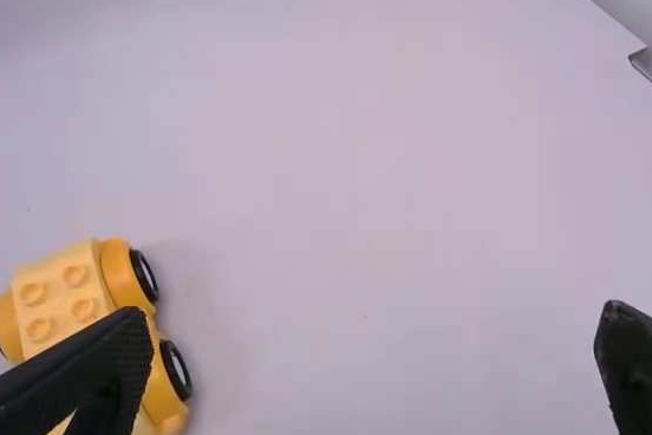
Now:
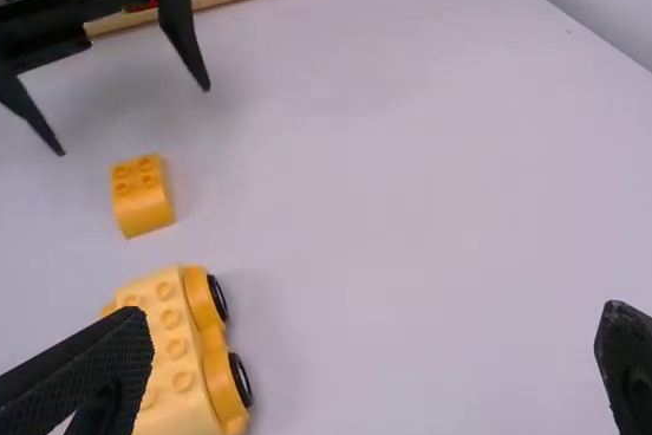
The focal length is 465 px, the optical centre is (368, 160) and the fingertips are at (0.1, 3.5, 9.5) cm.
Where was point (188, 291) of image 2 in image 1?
[106, 274]
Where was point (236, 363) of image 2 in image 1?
[170, 351]
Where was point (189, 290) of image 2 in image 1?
[108, 272]
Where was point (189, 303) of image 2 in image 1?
[108, 288]
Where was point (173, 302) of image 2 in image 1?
[87, 288]
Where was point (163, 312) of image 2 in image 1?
[75, 302]
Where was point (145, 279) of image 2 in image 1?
[50, 263]
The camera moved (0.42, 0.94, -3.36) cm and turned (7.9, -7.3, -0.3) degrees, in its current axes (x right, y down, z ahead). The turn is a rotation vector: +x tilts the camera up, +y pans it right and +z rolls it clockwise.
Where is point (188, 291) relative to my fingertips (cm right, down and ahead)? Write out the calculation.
In image 1: (106, 274)
Lens distortion: small
Corrected for the turn = (106, 274) rotated by (-7.9, 7.3, 0.3) degrees = (169, 334)
Shift in y = 334 - 291 = 43 px
Pixels from centre = 334 - 160 = 174 px
Depth = (focal length * move down - pixels from centre * move ahead) / shift = (465 * 0.94 - 174 * (-3.36)) / 43 = (437.1 - (-584.64)) / 43 = 1021.74 / 43 = 23.8 cm
Right of the camera = (x - centre x) * depth / focal length = (188 - 368) * 23.8 / 465 = -9.2 cm
Down from the camera = (y - centre y) * depth / focal length = (291 - 160) * 23.8 / 465 = 6.7 cm
From the fingertips = (right, down, depth) - fingertips = (-9.2, 6.7, 23.8) - (0.1, 3.5, 9.5) = (-9.3, 3.2, 14.3) cm
Between the fingers? no
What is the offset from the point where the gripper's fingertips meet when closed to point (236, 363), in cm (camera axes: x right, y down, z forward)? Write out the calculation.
In image 1: (170, 351)
Lens distortion: small
Corrected for the turn = (170, 351) rotated by (-7.9, 7.3, 0.3) degrees = (225, 419)
Shift in y = 419 - 363 = 56 px
Pixels from centre = 419 - 160 = 259 px
Depth = (focal length * move down - pixels from centre * move ahead) / shift = (465 * 0.94 - 259 * (-3.36)) / 56 = (437.1 - (-870.24)) / 56 = 1307.34 / 56 = 23.3 cm
Right of the camera = (x - centre x) * depth / focal length = (236 - 368) * 23.3 / 465 = -6.6 cm
Down from the camera = (y - centre y) * depth / focal length = (363 - 160) * 23.3 / 465 = 10.2 cm
From the fingertips = (right, down, depth) - fingertips = (-6.6, 10.2, 23.3) - (0.1, 3.5, 9.5) = (-6.7, 6.7, 13.8) cm
Between the fingers? no
